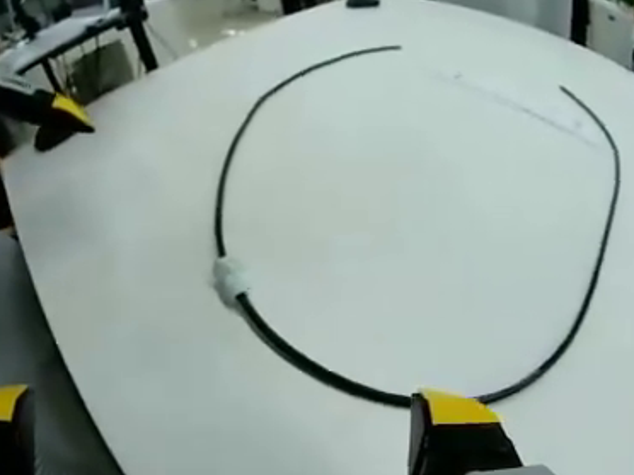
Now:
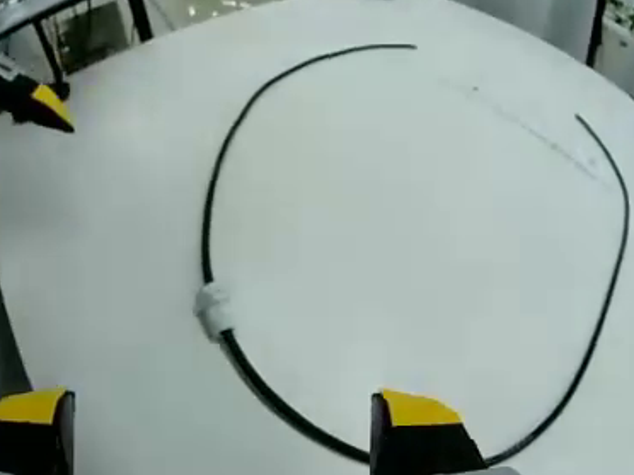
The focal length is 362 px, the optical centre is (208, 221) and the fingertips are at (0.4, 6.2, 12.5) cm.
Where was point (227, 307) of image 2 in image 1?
[241, 274]
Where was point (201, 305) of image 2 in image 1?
[218, 276]
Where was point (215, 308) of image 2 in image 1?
[230, 276]
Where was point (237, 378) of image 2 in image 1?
[253, 335]
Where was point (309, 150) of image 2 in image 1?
[308, 145]
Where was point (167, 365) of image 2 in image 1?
[190, 331]
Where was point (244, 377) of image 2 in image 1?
[259, 333]
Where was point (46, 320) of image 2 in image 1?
[79, 312]
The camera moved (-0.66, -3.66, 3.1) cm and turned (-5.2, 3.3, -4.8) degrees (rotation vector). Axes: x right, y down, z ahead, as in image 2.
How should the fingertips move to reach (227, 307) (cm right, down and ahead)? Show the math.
Match in image 1: (241, 274)
Lens distortion: small
Without the rotation = (241, 274) rotated by (5.2, -3.3, 4.8) degrees = (217, 242)
Disparity in y = 242 − 307 = -65 px
Pixels from centre = 242 − 221 = 21 px
Depth = (focal length × move down − pixels from centre × move ahead) / disparity = (362 × (-3.66) − 21 × 3.1) / (-65) = (-1324.92 − 65.1) / (-65) = -1390.02 / (-65) = 21.4 cm
Right of the camera = (x − centre x) × depth / focal length = (227 − 208) × 21.4 / 362 = 1.1 cm
Down from the camera = (y − centre y) × depth / focal length = (307 − 221) × 21.4 / 362 = 5.1 cm
Offset = (right, down, depth) − fingertips = (1.1, 5.1, 21.4) − (0.4, 6.2, 12.5) = (0.7, -1.1, 8.9) cm
Between the fingers? no
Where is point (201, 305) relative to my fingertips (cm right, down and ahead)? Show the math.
Match in image 1: (218, 276)
Lens distortion: small
Without the rotation = (218, 276) rotated by (5.2, -3.3, 4.8) degrees = (194, 243)
Disparity in y = 243 − 305 = -62 px
Pixels from centre = 243 − 221 = 22 px
Depth = (focal length × move down − pixels from centre × move ahead) / disparity = (362 × (-3.66) − 22 × 3.1) / (-62) = (-1324.92 − 68.2) / (-62) = -1393.12 / (-62) = 22.5 cm
Right of the camera = (x − centre x) × depth / focal length = (201 − 208) × 22.5 / 362 = -0.4 cm
Down from the camera = (y − centre y) × depth / focal length = (305 − 221) × 22.5 / 362 = 5.2 cm
Offset = (right, down, depth) − fingertips = (-0.4, 5.2, 22.5) − (0.4, 6.2, 12.5) = (-0.8, -1.0, 10.0) cm
Between the fingers? no
